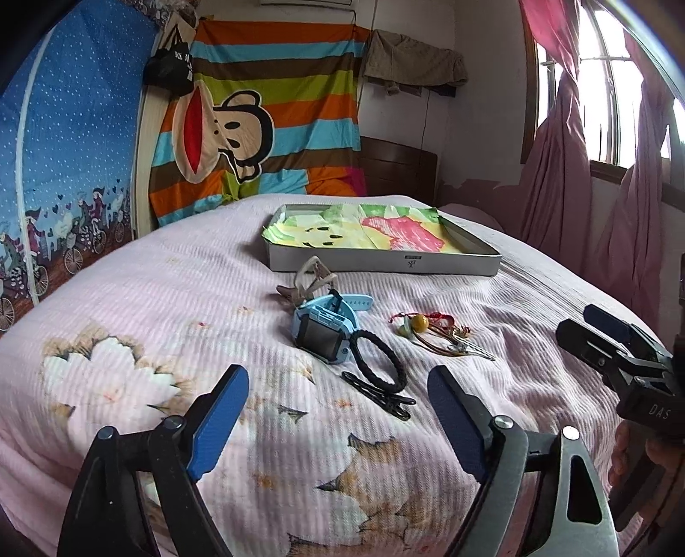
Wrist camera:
Give an estimate of the distance between the beige clip at [314, 274] and the black hair clip at [379, 392].
Answer: Around 14.3 cm, point to point.
How far is the beige clip at [314, 274] from where the picture was taken?
Answer: The camera is 26.8 cm from the beige clip at [314, 274].
I want to know how far the bed at [128, 279] is from the blue watch at [319, 325].
Answer: It comes to 17.8 cm.
What's the spatial distance between the surface at [363, 105] and the surface at [326, 163]?
Answer: approx 61.5 cm
